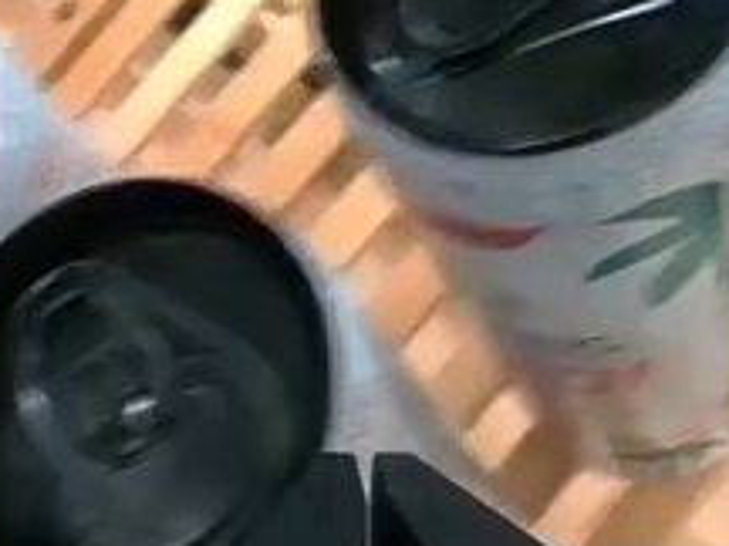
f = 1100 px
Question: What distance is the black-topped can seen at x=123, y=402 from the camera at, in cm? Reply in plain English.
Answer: 12.4 cm or so.

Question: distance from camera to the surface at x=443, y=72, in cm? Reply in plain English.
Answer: It's about 12.9 cm away.

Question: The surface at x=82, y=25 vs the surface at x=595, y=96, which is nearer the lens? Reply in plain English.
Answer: The surface at x=595, y=96 is in front.

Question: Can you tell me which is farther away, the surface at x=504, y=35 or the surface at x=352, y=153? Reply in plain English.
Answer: The surface at x=352, y=153 is farther.

